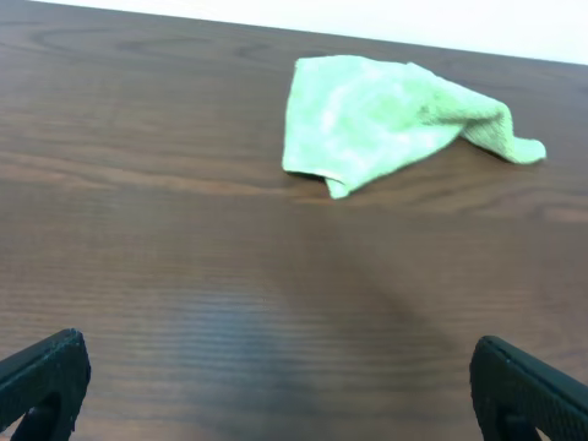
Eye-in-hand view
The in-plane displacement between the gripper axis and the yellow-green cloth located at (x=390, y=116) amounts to 9.7 cm to the right and 0.9 cm up.
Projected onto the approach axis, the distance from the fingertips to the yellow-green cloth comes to 27.6 cm.
